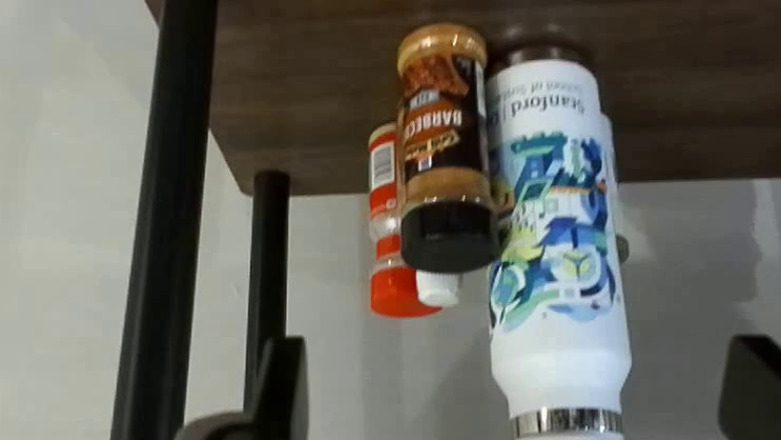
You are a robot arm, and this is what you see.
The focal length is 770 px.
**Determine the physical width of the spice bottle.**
4.8 cm

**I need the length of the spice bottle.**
14.7 cm

